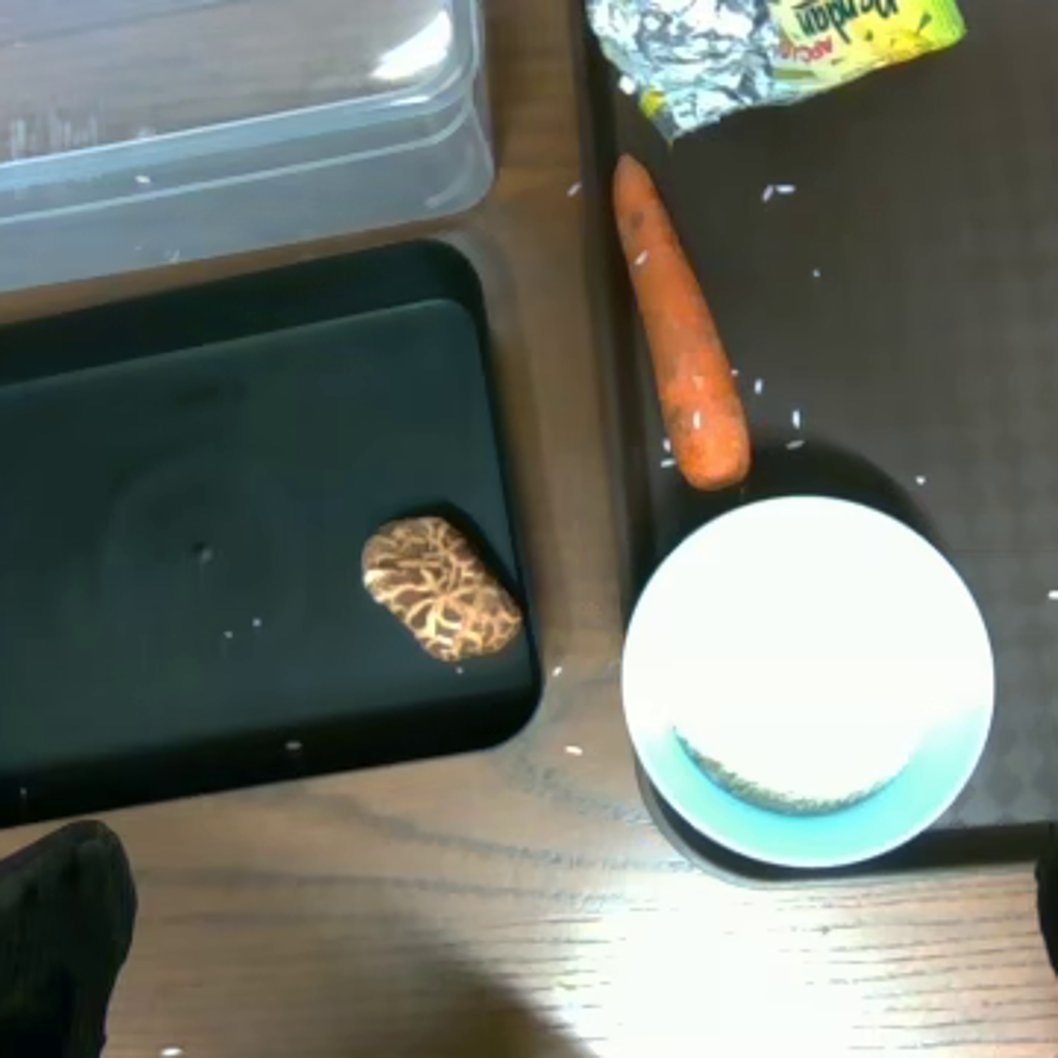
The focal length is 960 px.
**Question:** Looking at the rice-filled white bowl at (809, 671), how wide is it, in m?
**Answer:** 0.119 m

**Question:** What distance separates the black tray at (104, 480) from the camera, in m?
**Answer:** 0.388 m

